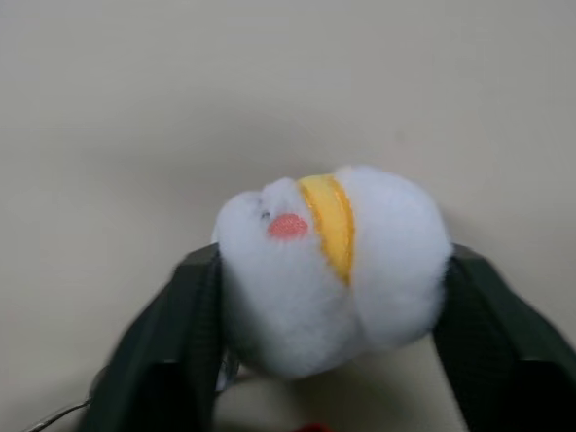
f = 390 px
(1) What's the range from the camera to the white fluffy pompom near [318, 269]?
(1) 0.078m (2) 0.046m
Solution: (1) 0.078m
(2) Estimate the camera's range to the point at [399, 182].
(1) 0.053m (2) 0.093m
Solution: (2) 0.093m
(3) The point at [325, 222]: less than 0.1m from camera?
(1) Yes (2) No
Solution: (1) Yes
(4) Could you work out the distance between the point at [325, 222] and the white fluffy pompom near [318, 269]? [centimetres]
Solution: 1.0cm
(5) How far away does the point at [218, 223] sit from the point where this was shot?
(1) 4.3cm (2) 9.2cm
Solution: (2) 9.2cm
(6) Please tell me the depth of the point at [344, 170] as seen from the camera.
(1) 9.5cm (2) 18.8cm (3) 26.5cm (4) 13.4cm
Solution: (1) 9.5cm
